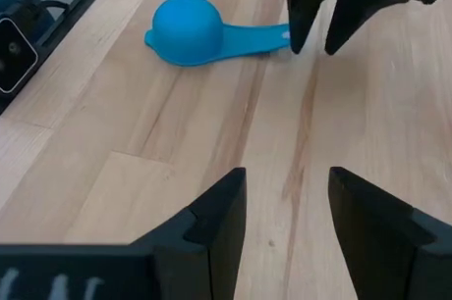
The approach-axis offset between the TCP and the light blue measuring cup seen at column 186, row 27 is 0.173 meters.
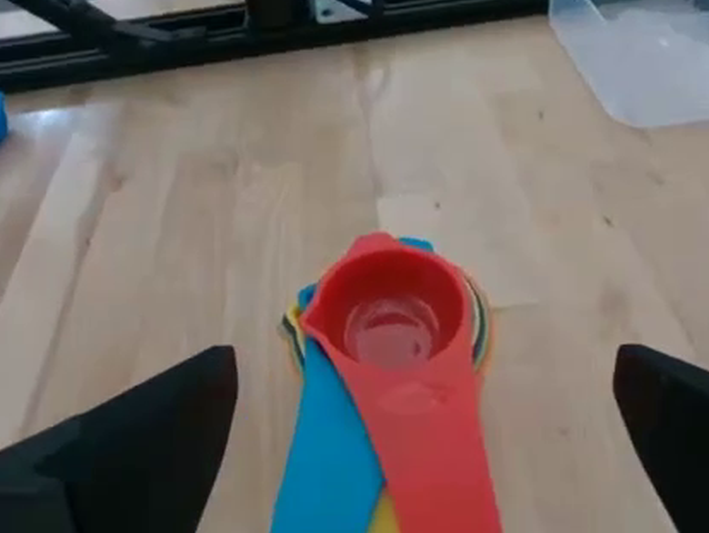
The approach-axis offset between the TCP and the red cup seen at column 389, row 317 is 0.111 meters.
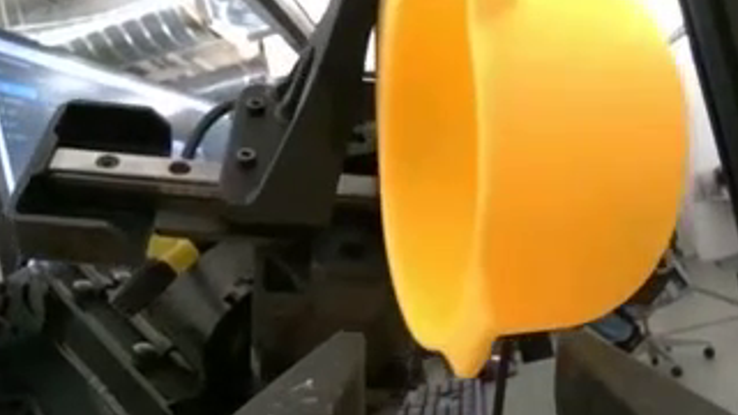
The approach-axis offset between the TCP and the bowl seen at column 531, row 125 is 0.021 meters.
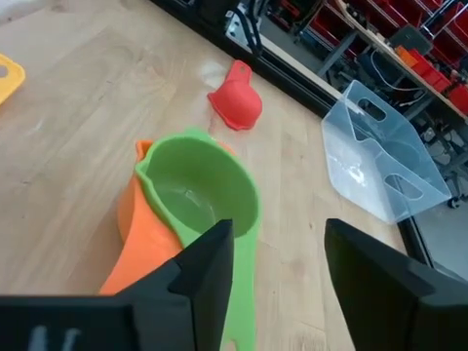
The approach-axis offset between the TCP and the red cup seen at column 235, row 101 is 0.253 meters.
